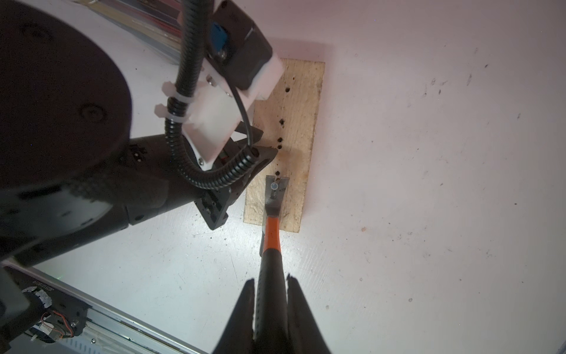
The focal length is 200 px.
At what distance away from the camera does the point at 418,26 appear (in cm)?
24.5

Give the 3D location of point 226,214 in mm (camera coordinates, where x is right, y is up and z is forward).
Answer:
(-44, -32, 184)

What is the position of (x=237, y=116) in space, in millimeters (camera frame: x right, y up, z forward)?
(-25, 39, 138)

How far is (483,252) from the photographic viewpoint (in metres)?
0.276

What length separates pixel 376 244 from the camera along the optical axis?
0.967 feet

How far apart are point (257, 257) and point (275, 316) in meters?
0.269

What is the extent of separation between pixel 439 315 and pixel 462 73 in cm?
31.9

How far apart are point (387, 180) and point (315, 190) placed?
0.101 m

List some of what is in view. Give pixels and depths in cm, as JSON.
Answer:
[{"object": "nail", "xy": [273, 186], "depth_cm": 25.6}]

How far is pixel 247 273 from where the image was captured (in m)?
0.332

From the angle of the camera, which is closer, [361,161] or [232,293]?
[361,161]

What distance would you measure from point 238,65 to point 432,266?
1.169 ft

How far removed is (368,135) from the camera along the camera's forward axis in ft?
0.894

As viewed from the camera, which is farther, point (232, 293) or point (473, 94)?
point (232, 293)

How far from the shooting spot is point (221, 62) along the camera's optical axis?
0.387 ft

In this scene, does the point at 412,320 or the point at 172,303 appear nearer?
the point at 412,320

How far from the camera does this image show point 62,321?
1.267ft

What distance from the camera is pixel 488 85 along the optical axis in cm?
24.5
